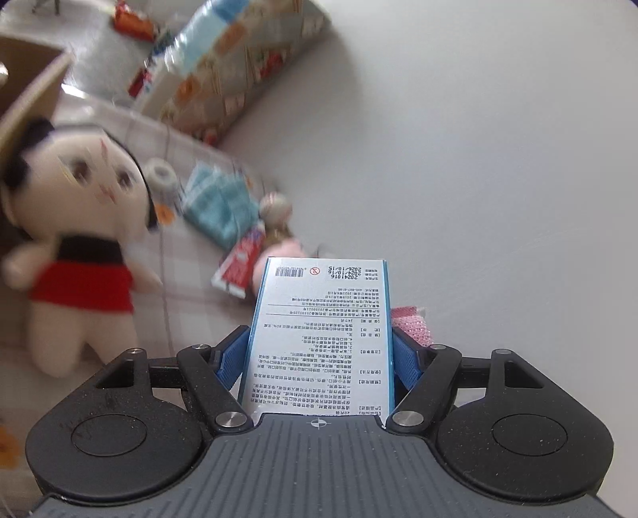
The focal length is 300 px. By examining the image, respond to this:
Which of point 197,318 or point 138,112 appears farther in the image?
point 138,112

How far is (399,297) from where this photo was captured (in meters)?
0.405

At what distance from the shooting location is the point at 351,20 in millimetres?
579

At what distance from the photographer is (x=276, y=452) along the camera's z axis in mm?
53

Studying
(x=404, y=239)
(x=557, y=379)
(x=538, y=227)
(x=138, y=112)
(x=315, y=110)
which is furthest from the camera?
(x=138, y=112)

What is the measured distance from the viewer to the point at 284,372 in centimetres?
11.2

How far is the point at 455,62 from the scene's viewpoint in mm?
397

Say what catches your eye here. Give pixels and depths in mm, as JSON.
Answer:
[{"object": "white wall", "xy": [478, 159], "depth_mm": 362}, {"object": "small ball", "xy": [275, 207], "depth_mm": 472}, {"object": "red skirt", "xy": [83, 287], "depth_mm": 156}, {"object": "checked tablecloth", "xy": [186, 271], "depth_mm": 321}, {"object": "tape roll", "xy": [159, 175], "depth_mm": 350}, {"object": "blue towel", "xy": [219, 203], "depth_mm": 409}]

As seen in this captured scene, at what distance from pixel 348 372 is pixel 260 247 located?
1.055 feet

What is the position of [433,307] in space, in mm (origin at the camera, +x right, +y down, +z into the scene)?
(151, 59, 372)

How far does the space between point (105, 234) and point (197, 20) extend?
2.956 ft

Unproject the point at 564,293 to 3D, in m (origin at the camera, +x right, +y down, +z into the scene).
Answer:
(0.295, 0.038, 0.269)

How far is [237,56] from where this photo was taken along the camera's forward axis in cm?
55.1

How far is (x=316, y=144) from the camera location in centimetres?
55.8

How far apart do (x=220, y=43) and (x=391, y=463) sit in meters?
0.811

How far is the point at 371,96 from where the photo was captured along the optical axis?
1.635 ft

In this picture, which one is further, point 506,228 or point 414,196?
point 414,196

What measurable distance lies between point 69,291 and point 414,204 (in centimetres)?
41.9
